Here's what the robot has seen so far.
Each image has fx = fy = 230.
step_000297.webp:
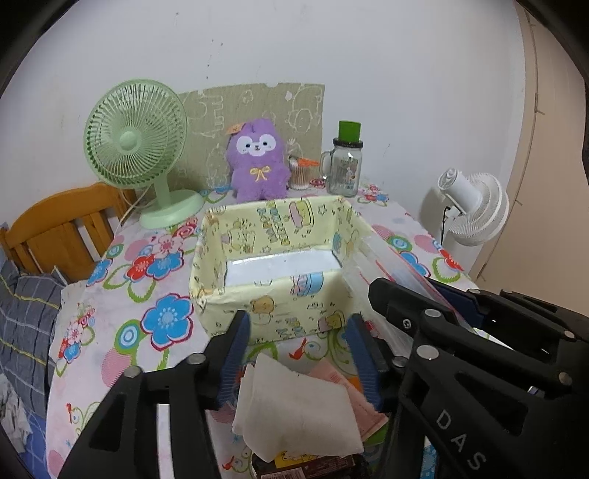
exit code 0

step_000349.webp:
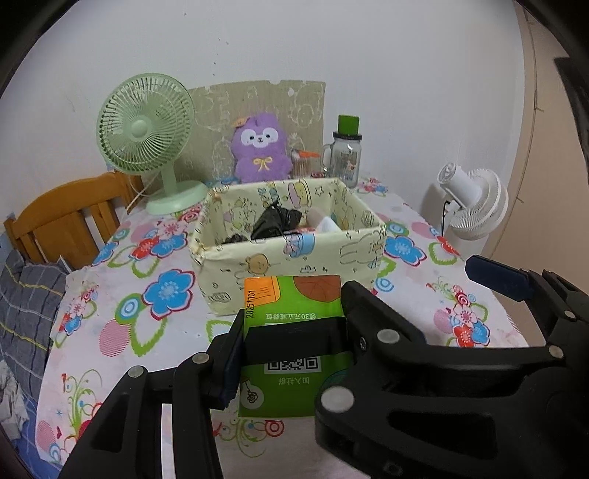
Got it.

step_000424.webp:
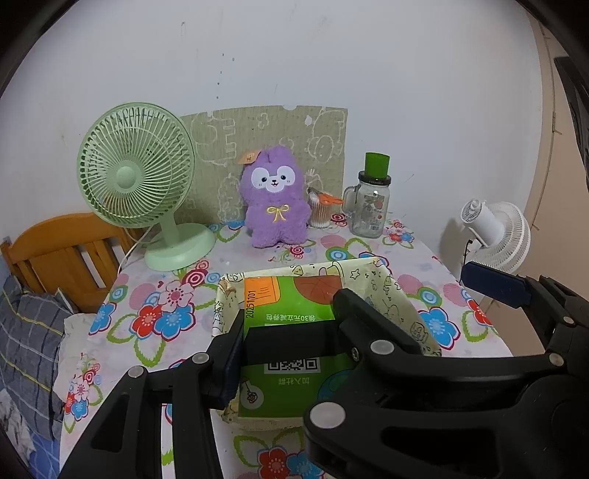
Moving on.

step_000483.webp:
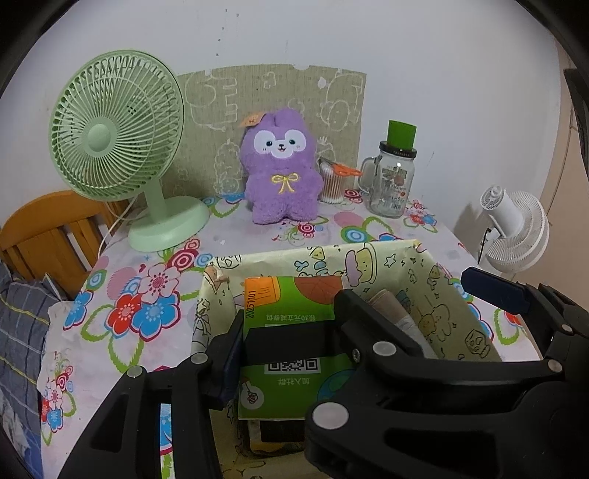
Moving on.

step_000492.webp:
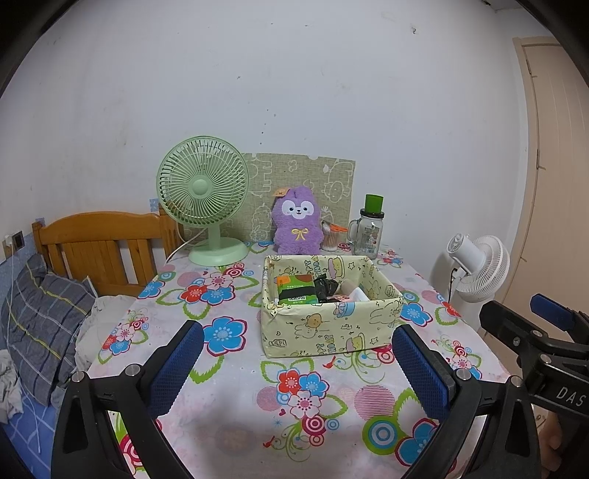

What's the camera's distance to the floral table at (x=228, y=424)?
Roughly 205 millimetres.
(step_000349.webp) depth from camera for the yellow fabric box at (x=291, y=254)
Roughly 206 millimetres.
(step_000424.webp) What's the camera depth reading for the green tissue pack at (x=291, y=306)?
Roughly 104 millimetres.
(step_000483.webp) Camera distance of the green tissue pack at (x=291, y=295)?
Roughly 107 millimetres.
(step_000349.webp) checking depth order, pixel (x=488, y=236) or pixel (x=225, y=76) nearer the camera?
Pixel (x=225, y=76).
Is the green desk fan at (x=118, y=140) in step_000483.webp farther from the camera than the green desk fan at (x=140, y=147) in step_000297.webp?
No.
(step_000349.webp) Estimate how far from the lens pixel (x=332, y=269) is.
Roughly 232 millimetres.
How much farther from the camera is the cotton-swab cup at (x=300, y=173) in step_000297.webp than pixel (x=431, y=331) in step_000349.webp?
316 millimetres.
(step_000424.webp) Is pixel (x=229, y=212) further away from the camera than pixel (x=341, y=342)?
Yes.
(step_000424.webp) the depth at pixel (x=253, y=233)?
Roughly 463 millimetres.
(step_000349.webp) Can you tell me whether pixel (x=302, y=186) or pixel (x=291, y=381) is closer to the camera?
Pixel (x=291, y=381).
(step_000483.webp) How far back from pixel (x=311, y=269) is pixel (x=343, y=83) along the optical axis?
Roughly 172 millimetres.
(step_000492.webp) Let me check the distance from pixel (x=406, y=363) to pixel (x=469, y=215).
Roughly 1037 millimetres.
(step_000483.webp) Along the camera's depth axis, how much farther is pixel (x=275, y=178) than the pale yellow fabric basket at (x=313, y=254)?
Roughly 172 millimetres.
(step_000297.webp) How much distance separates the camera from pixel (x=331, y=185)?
Roughly 545 millimetres.
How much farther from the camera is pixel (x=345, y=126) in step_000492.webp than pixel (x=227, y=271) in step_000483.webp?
452 millimetres.
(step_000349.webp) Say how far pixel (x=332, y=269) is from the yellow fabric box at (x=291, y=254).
Roughly 51 millimetres.
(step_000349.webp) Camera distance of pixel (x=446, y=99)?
Roughly 535 millimetres.
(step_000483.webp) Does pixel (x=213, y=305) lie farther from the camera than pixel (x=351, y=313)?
Yes.
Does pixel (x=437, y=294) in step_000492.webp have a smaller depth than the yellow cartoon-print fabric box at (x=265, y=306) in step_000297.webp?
No.
